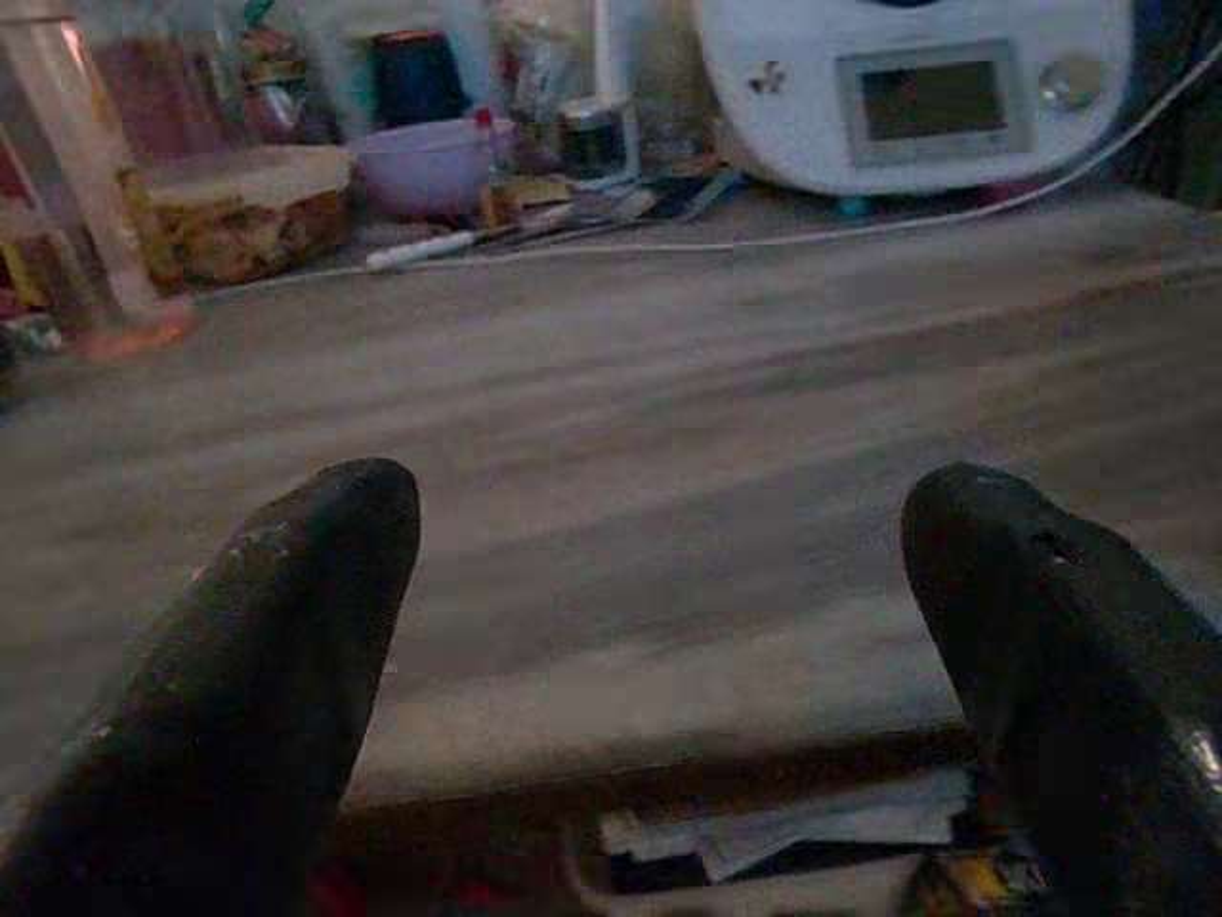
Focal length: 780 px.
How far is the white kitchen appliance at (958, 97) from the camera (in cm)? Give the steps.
Physical span ≈ 25.9 cm
Opposite edges: (718, 97), (1125, 97)
Apparent span = 1125 - 718 = 407 px
Distance from the camera = focal length × physical span / apparent span = 780 × 25.9 / 407 = 49.6 cm
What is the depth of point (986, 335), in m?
0.35
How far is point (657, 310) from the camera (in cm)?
41.0
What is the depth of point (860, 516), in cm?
24.7
